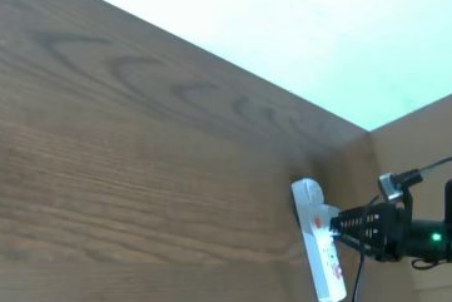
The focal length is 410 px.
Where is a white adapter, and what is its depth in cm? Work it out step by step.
Pixel: (314, 212)
Endpoints: (310, 179), (338, 300)
Size in the image = √((338 - 310)² + (300 - 179)²) = 124 px
True size ≈ 20.6 cm
Distance = focal length · true size / size in the image = 410 · 20.6 / 124 = 68.1 cm
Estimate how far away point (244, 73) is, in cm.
73.6
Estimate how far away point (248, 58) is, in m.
0.715
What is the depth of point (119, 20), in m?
0.550
